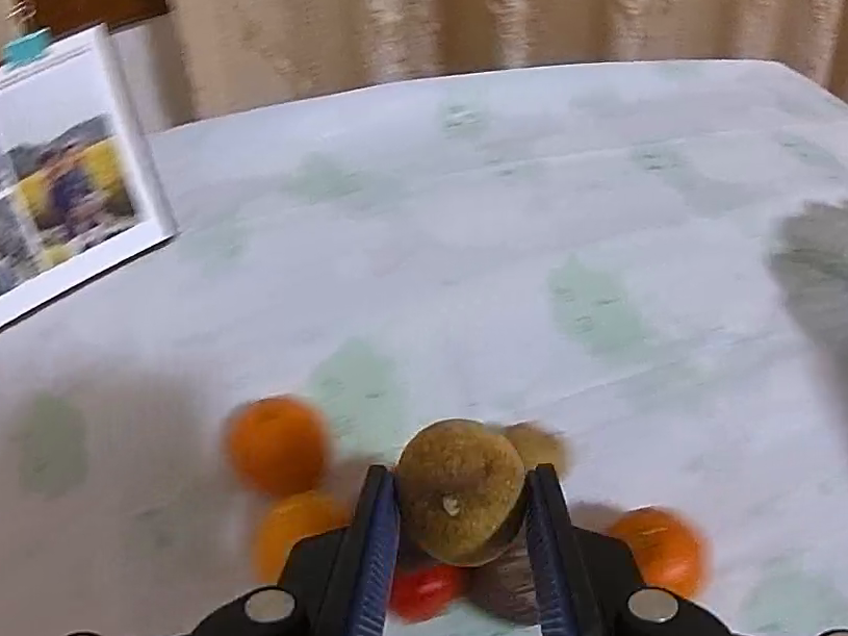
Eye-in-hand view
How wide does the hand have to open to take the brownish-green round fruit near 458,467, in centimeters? Looks like 2.3 cm.
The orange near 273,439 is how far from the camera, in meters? I'd estimate 0.227 m.
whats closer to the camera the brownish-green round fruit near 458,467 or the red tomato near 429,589 Should be the brownish-green round fruit.
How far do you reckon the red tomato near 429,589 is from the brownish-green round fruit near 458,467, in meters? ~0.100 m
